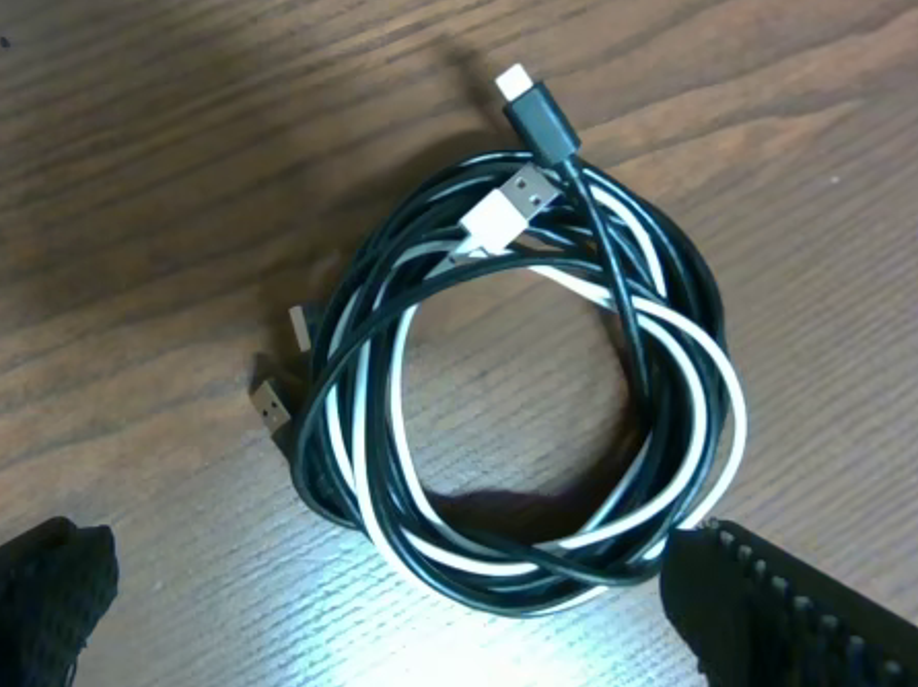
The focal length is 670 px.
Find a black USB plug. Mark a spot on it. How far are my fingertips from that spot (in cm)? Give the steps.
Where the fingertips would meet: pixel (387, 560), depth: about 9.5 cm
Black USB plug: pixel (542, 126), depth: about 17.3 cm
Ahead = object depth - fingertip depth = 17.3 - 9.5 = 7.8 cm
Right of the fingertips: about 3.9 cm
Down from the fingertips: about -8.5 cm
Total distance = sqrt(ahead^2 + right^2 + down^2) = sqrt(7.8^2 + 3.9^2 + (-8.5)^2) = 12.2 cm
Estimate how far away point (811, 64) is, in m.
0.224
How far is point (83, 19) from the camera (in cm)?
18.9
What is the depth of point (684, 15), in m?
0.218
